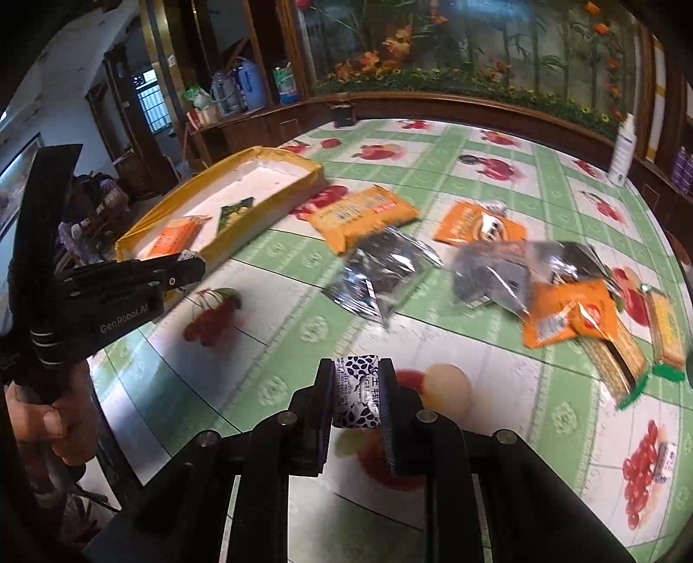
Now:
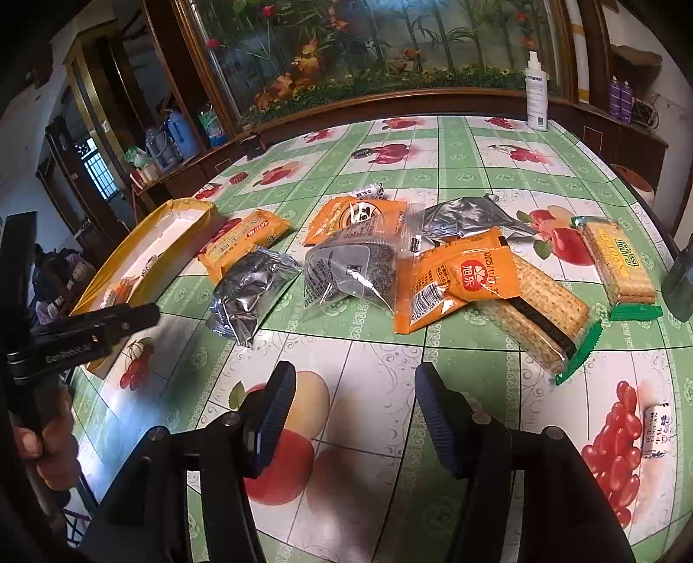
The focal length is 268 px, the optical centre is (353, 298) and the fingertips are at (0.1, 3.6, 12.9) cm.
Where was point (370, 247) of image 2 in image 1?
[524, 269]
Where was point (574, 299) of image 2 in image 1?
[638, 350]
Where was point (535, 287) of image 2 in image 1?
[618, 335]
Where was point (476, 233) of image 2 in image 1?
[589, 279]
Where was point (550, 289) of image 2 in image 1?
[626, 338]
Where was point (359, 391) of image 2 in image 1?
[495, 390]
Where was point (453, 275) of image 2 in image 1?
[578, 312]
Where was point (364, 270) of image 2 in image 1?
[520, 288]
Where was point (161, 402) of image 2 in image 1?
[255, 369]
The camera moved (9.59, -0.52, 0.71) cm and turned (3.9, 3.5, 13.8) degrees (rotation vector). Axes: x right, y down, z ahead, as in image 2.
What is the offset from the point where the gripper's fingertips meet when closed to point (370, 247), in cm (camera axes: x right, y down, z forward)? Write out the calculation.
Match in image 1: (524, 269)
Lens distortion: too large to triangulate
Depth ≈ 16.5 cm
Right of the camera = (x - centre x) × depth / focal length = (370 - 353) × 16.5 / 268 = 1.0 cm
Down from the camera = (y - centre y) × depth / focal length = (247 - 298) × 16.5 / 268 = -3.1 cm
From the fingertips = (right, down, depth) - fingertips = (1.0, -3.1, 16.5) - (0.1, 3.6, 12.9) = (0.9, -6.7, 3.6) cm
Between the fingers? no
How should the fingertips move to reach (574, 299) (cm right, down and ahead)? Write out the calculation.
Match in image 1: (638, 350)
Lens distortion: too large to triangulate
Depth ≈ 12.3 cm
Right of the camera ≈ 13.6 cm
Down from the camera ≈ 0.0 cm
From the fingertips = (right, down, depth) - fingertips = (13.6, 0.0, 12.3) - (0.1, 3.6, 12.9) = (13.5, -3.6, -0.6) cm
Between the fingers? no
